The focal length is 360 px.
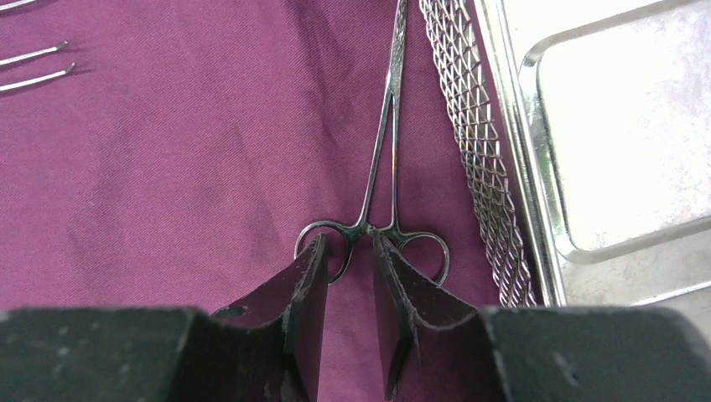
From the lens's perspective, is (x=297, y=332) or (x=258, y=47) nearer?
(x=297, y=332)

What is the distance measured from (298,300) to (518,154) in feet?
0.198

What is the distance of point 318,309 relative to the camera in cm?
9.4

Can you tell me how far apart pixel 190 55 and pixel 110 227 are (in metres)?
0.077

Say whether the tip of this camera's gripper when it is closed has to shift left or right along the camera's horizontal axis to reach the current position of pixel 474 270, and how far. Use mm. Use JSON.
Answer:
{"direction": "right", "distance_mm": 54}

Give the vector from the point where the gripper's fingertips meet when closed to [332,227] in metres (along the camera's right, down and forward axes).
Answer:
(-0.007, -0.006, 0.001)

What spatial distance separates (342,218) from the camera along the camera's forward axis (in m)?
0.151

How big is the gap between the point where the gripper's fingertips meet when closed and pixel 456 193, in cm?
4.9

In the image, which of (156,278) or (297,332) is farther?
(156,278)

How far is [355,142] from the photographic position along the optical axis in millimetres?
146

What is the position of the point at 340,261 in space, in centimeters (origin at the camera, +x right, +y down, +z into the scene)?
(-0.5, 2.5, 15.3)

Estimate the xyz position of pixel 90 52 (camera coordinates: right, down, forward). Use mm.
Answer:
(-100, -57, 137)

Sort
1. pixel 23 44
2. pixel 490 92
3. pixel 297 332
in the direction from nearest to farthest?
pixel 297 332
pixel 490 92
pixel 23 44

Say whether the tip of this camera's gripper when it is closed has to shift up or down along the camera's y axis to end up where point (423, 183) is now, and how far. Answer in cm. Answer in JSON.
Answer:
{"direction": "up", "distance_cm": 2.4}

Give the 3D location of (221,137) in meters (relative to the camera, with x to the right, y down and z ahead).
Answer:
(-0.053, -0.026, 0.144)

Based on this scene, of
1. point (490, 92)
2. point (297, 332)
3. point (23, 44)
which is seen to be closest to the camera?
point (297, 332)

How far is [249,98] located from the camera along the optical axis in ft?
0.467

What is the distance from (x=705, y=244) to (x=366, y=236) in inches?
5.71

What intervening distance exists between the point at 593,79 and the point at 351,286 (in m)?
0.128

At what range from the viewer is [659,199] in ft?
0.493

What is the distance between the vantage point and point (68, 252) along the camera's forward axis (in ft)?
0.487

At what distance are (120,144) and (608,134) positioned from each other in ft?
0.642

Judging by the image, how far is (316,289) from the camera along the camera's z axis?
9.9 centimetres

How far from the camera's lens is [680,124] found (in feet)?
0.478

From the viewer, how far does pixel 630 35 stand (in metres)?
0.140

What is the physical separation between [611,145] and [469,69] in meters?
0.089

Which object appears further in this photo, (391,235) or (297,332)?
(391,235)
